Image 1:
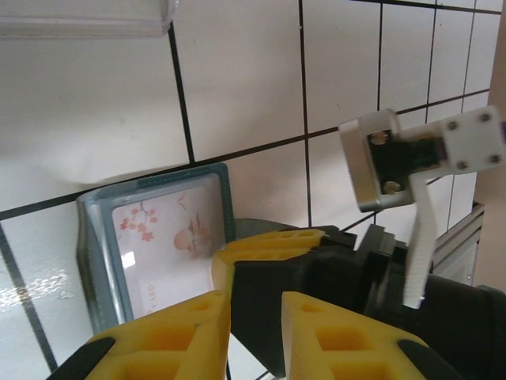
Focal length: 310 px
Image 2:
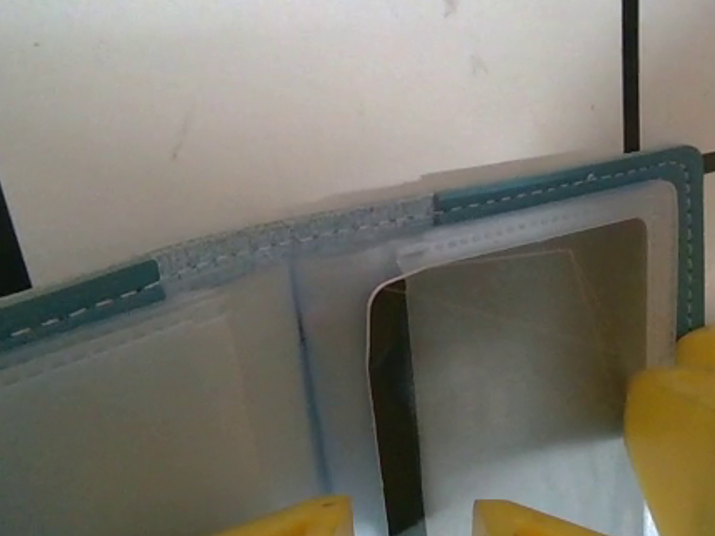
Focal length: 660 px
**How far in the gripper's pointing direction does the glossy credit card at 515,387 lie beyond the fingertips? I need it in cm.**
2.5 cm.

